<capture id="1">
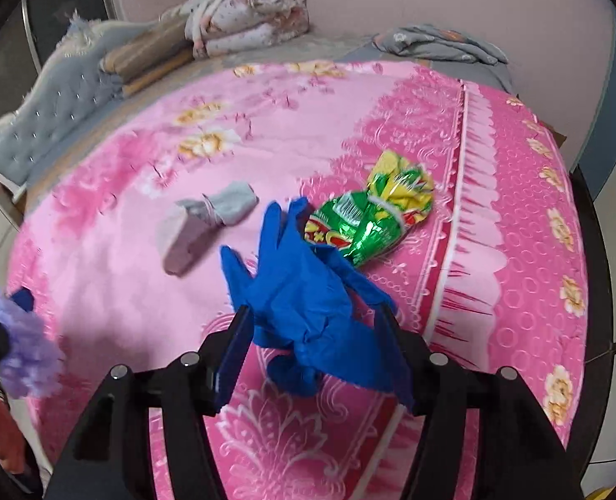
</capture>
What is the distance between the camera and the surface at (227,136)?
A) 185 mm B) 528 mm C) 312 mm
C
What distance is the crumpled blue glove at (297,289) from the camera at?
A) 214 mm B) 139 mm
B
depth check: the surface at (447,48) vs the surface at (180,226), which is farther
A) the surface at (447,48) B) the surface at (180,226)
A
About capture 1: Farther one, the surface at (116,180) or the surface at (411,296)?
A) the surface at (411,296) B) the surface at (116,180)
B
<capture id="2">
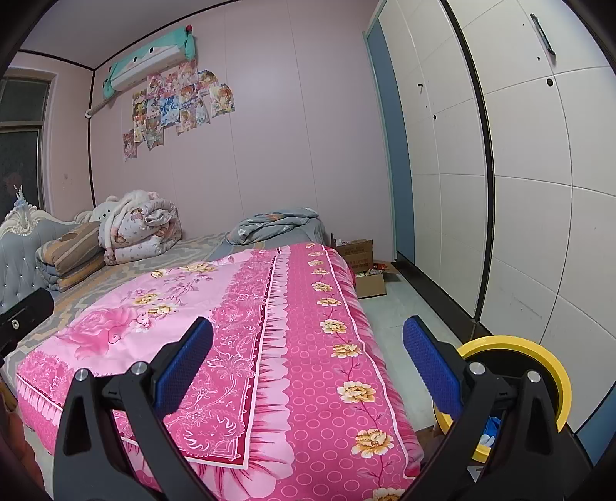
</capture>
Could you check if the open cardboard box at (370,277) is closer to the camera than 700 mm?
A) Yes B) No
B
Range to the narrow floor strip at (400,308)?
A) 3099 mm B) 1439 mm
B
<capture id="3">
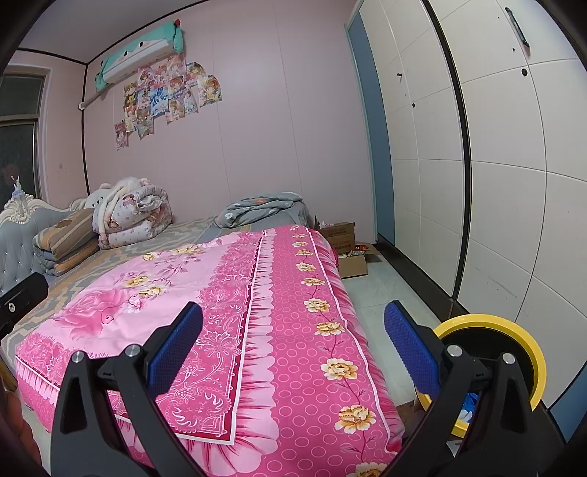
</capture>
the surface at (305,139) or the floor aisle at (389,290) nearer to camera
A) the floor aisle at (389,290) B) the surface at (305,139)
A
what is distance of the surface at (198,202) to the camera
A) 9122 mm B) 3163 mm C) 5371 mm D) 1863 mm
D
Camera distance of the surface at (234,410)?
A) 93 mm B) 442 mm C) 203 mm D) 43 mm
C
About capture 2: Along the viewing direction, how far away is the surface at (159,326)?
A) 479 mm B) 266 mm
A
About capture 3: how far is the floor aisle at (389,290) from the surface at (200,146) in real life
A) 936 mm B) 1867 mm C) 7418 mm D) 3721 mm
B
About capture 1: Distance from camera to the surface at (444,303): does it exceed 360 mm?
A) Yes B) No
B
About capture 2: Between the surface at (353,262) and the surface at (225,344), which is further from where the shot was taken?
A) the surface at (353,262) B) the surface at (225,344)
A
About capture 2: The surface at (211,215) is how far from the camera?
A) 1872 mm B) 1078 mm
A
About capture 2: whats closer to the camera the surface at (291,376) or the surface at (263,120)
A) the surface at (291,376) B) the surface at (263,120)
A
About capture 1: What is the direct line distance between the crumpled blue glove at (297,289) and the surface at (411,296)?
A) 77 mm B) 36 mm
A
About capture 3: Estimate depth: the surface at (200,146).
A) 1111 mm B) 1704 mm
B
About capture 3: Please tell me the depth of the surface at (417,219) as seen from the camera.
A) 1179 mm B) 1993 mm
A
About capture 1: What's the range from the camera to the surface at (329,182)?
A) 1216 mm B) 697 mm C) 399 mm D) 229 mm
D
